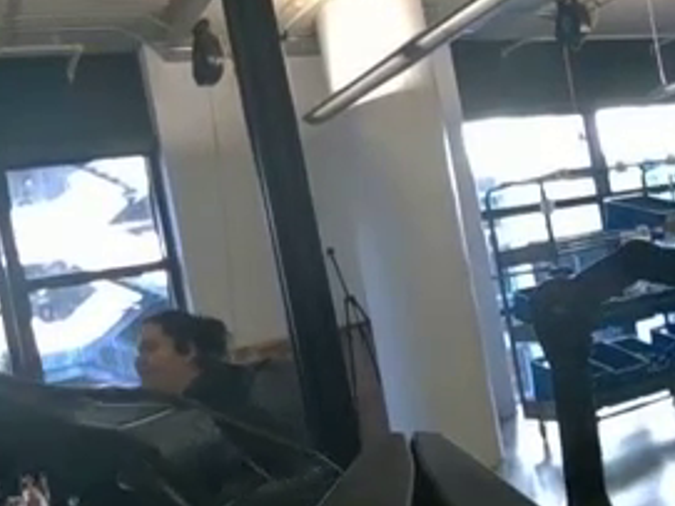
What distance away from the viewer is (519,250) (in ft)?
17.24

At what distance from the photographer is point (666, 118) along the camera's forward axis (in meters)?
5.74

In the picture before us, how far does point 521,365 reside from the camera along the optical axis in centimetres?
502.9

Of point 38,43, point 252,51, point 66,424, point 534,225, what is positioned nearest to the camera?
point 66,424

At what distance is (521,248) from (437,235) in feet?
2.55

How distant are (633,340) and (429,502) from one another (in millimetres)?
5186

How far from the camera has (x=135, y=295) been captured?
4625 millimetres

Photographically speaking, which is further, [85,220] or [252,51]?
[85,220]

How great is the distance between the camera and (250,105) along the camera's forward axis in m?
0.71

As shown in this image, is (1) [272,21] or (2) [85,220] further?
(2) [85,220]

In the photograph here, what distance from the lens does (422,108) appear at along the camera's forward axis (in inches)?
190.89

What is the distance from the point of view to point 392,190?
4.84 m

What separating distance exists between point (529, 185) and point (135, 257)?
8.418 feet

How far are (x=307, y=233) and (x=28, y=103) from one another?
4.35 m

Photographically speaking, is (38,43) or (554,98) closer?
(38,43)

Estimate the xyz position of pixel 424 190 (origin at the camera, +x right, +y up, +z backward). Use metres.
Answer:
(0.516, 0.361, -4.820)

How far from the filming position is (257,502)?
42.9 centimetres

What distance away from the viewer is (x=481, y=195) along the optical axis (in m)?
5.24

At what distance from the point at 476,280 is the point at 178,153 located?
1.92 meters

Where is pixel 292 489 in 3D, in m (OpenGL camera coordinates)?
(-0.024, -0.127, -0.425)

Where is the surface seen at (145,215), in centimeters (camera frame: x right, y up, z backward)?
(-111.7, 21.1, -474.9)

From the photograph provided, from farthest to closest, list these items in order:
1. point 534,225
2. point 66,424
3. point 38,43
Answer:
1. point 534,225
2. point 38,43
3. point 66,424

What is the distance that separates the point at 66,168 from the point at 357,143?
169.7cm
